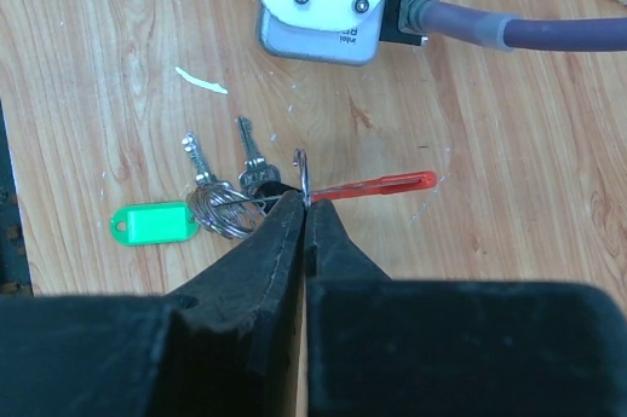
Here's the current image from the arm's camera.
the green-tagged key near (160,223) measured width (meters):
0.022
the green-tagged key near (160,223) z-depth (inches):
11.5
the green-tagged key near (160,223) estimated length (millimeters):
47
